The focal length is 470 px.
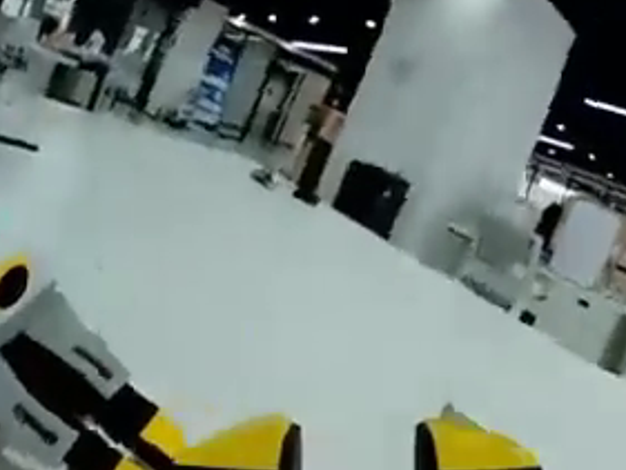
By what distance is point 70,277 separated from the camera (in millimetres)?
474

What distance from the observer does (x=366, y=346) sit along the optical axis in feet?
2.010

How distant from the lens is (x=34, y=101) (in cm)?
134.1

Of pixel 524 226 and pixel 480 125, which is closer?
pixel 524 226

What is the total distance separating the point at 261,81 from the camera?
581.6 cm

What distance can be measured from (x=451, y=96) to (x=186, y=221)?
2465mm

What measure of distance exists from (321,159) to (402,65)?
1.023 metres

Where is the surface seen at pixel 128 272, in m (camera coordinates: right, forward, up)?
(-0.228, 0.550, -0.049)

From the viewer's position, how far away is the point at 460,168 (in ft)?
9.806

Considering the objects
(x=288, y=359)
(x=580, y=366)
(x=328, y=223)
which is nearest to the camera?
(x=288, y=359)

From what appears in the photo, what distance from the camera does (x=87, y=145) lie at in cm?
105.9

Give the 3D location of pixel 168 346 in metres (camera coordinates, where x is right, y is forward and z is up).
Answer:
(-0.142, 0.439, -0.110)

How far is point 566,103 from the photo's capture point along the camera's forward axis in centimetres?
480.6

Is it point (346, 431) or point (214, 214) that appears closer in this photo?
point (346, 431)

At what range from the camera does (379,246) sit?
1295 millimetres

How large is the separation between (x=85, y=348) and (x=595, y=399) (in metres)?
0.775

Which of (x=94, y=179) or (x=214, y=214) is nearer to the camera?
(x=94, y=179)

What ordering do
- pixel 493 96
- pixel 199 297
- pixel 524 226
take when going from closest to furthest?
pixel 199 297
pixel 524 226
pixel 493 96

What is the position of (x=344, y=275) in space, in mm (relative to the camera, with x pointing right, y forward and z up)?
(59, 897, -77)

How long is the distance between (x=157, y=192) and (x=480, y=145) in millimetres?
2579

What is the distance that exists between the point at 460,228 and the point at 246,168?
5.449ft

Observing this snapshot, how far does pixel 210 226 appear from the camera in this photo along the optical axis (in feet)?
2.875

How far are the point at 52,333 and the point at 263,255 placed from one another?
2.025 feet
